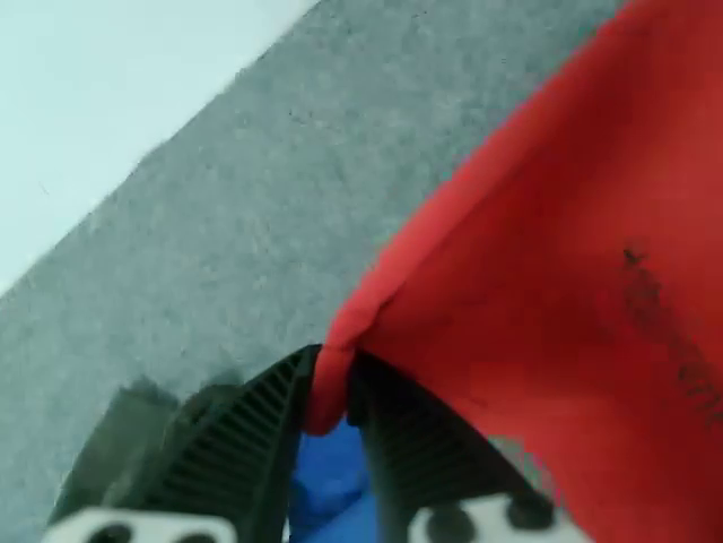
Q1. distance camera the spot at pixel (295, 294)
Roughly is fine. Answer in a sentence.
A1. The picture puts the spot at pixel (295, 294) at a depth of 356 mm.

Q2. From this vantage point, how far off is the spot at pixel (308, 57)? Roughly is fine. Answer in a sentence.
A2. The spot at pixel (308, 57) is at a depth of 411 mm.

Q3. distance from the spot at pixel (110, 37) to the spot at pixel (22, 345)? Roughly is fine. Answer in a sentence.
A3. The segment joining the spot at pixel (110, 37) and the spot at pixel (22, 345) has a length of 277 mm.

